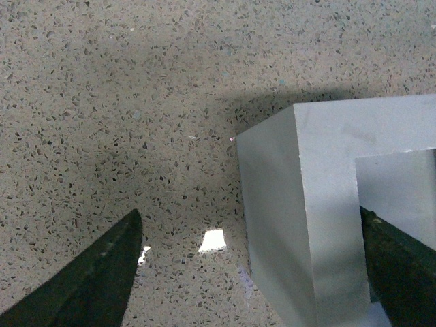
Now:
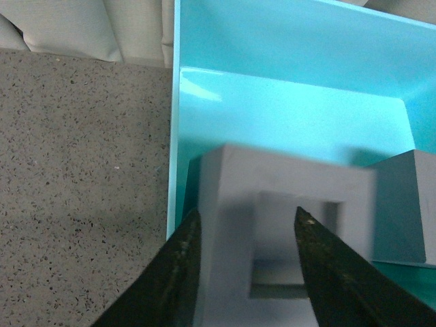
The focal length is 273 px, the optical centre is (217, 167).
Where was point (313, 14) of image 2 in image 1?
out of view
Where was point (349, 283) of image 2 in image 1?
on the gripper
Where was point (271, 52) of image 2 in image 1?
out of view
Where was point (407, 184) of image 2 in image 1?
out of view
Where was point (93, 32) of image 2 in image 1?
out of view
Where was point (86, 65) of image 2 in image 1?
out of view
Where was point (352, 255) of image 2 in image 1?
on the gripper
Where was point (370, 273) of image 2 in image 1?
on the gripper
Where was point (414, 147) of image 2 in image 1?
out of view
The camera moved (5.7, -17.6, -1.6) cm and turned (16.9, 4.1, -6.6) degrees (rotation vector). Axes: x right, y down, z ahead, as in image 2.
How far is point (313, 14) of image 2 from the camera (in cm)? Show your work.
In image 1: out of view, so can't triangulate
Depth ≈ 22.0 cm
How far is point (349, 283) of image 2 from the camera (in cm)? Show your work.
In image 1: it moves with the camera, so can't triangulate
Depth ≈ 6.6 cm
